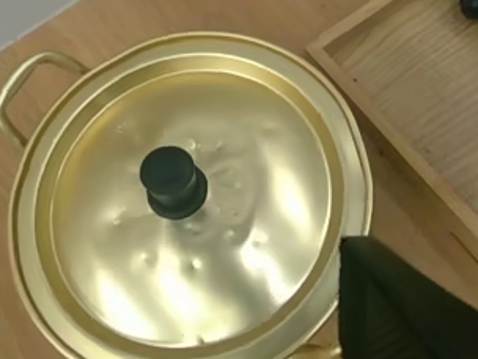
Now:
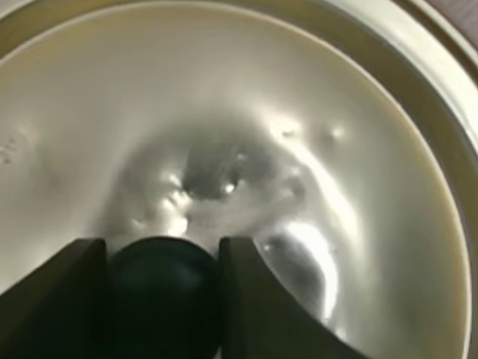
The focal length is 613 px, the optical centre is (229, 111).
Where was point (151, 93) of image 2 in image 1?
[186, 107]
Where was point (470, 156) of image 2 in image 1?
[329, 139]
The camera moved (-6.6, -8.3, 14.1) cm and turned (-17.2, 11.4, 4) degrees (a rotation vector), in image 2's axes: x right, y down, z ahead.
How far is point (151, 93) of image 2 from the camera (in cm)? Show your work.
In image 1: (186, 107)
Lens distortion: small
With the camera's turn undone = (186, 107) rotated by (17.2, -11.4, -4) degrees = (47, -79)
Parallax in y = -79 - 93 = -172 px
Pixels from centre = -79 - 111 = -190 px
Depth = (focal length * move down - pixels from centre * move ahead) / parallax = (613 * (-8.3) - (-190) * 14.1) / (-172) = (-5087.9 - (-2679)) / (-172) = -2408.9 / (-172) = 14.0 cm
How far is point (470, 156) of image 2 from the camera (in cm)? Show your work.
In image 1: (329, 139)
Lens distortion: small
With the camera's turn undone = (329, 139) rotated by (17.2, -11.4, -4) degrees = (202, -51)
Parallax in x = 202 - 470 = -268 px
Pixels from centre = 202 - 229 = -27 px
Depth = (focal length * move right - pixels from centre * move ahead) / parallax = (613 * (-6.6) - (-27) * 14.1) / (-268) = (-4045.8 - (-380.7)) / (-268) = -3665.1 / (-268) = 13.7 cm
